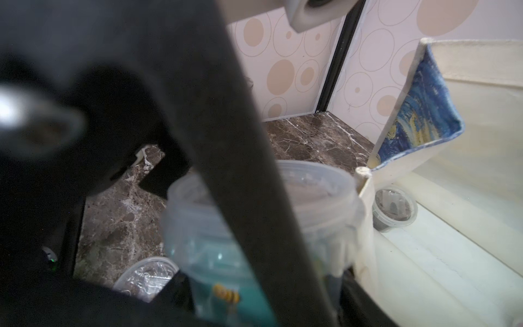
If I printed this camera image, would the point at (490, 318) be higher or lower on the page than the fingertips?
lower

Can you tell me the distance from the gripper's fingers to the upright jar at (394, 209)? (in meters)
around 0.310 m

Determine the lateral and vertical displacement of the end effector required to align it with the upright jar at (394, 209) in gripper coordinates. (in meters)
0.223 m right; 0.116 m down

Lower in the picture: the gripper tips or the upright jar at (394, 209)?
the gripper tips

